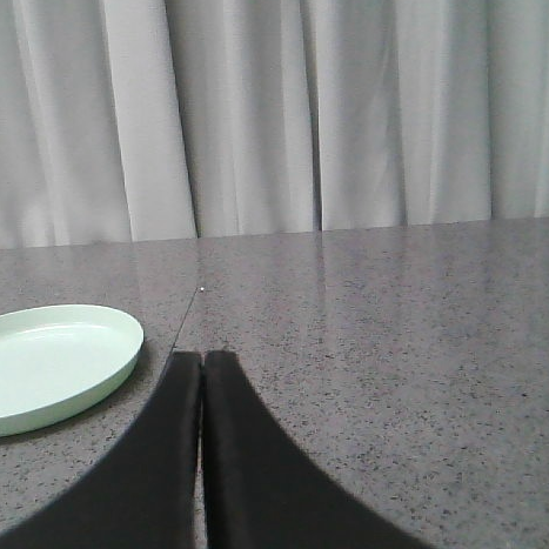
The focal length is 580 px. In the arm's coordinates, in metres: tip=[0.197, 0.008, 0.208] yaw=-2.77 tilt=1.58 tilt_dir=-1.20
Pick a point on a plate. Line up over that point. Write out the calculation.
Plate: pixel (18, 369)
Where the gripper would land: below the image
Gap right in the image ≈ -0.163 m
Gap up in the image ≈ 0.302 m
Image right, in the arm's axes = (cos(yaw), sin(yaw)) = (cos(-2.77), sin(-2.77)) = (-0.932, -0.363)
Image up, in the arm's axes = (-sin(yaw), cos(yaw)) = (0.363, -0.932)
Move = gap right · image right + gap up · image up = -0.163 · (-0.932, -0.363) + 0.302 · (0.363, -0.932) = (0.262, -0.222) m
Target = tip + move = (0.197, 0.008) + (0.262, -0.222) = (0.459, -0.214) m
Distance to move = √(0.262² + (-0.222)²) = 0.343 m
Already lined up (within 0.02 m)? 0.343 ≥ 0.02, so no
